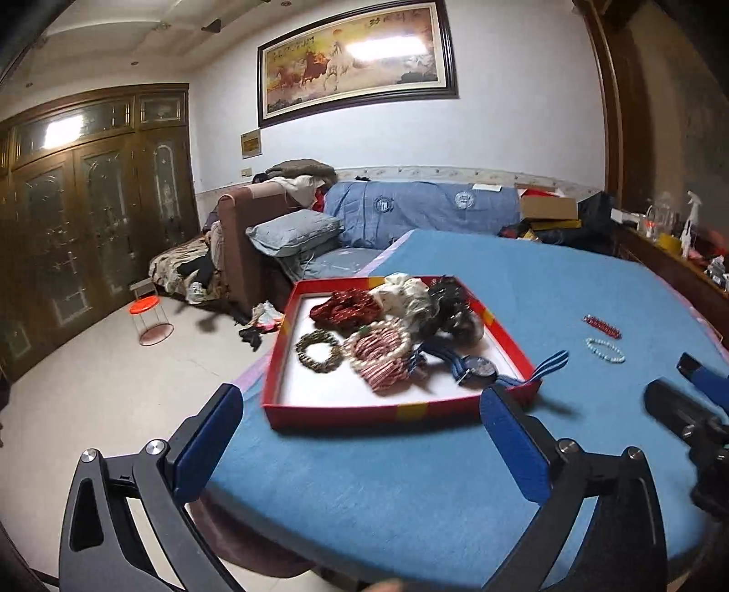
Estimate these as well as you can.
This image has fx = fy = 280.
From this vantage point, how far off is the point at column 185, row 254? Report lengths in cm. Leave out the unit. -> 221.3
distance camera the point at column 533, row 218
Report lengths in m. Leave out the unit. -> 1.264
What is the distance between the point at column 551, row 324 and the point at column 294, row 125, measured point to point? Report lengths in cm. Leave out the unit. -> 256.4
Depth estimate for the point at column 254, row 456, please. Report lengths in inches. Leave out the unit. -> 7.7
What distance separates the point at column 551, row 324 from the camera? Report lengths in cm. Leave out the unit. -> 35.5
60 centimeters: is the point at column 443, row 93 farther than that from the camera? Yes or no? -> yes
